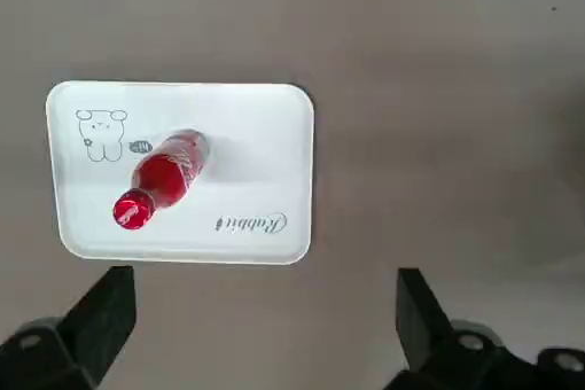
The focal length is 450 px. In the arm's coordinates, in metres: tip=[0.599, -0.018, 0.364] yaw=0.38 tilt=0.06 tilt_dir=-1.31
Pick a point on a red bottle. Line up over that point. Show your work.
Red bottle: at (164, 176)
Where the gripper would land: (292, 115)
Offset right in the picture ≈ -0.111 m
Offset up in the picture ≈ -0.034 m
Picture right, in the arm's axes = (cos(yaw), sin(yaw)) = (cos(0.38), sin(0.38)) = (0.929, 0.371)
Picture up, in the arm's axes = (-sin(yaw), cos(yaw)) = (-0.371, 0.929)
Move = offset right · picture right + offset up · picture up = -0.111 · (0.929, 0.371) + (-0.034) · (-0.371, 0.929) = (-0.091, -0.073) m
Target = tip + move = (0.599, -0.018) + (-0.091, -0.073) = (0.508, -0.091) m
Length of the move = √((-0.091)² + (-0.073)²) = 0.117 m
Already lined up (within 0.02 m)? 0.117 ≥ 0.02, so no
